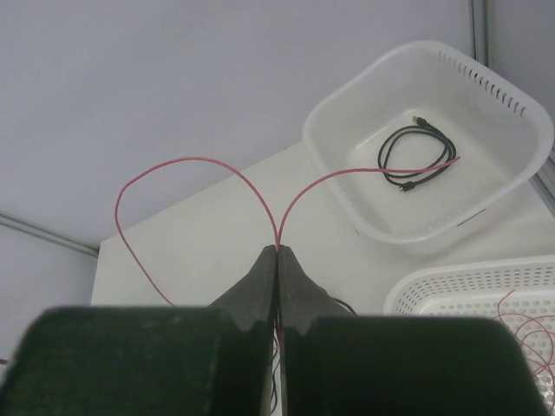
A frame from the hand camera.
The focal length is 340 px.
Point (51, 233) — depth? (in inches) 39.7 in
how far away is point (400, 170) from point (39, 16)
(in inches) 26.4 in
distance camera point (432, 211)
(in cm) 60.4 cm
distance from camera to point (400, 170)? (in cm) 65.6 cm
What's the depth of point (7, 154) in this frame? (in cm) 75.1 cm
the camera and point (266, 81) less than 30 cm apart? no
